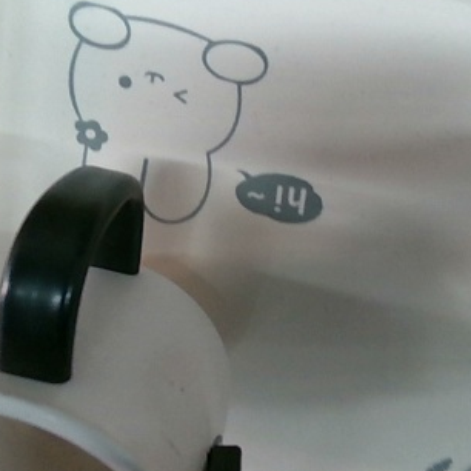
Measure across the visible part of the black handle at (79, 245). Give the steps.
Real span ≈ 4.9 cm
Edges: (35, 379), (104, 170)
Apparent span = √((104 - 35)² + (379 - 170)²) = 220 px
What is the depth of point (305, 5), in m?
0.168
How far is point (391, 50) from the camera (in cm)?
17.1
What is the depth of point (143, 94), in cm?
18.3
